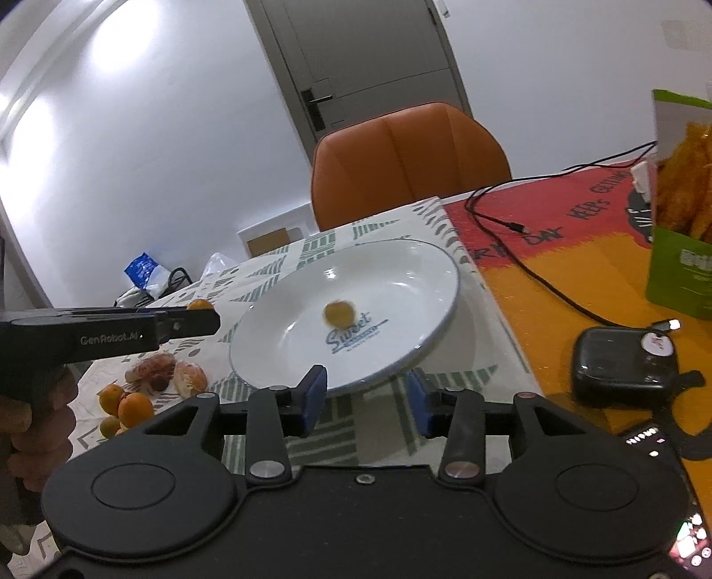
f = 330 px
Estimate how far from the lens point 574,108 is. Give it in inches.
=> 26.5 inches
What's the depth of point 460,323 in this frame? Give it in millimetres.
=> 250 millimetres
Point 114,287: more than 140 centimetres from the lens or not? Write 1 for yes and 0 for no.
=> 1
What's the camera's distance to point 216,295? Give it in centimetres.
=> 50.0 centimetres
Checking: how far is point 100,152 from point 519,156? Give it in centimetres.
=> 234.7 centimetres
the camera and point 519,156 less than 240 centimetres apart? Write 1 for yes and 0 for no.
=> 1
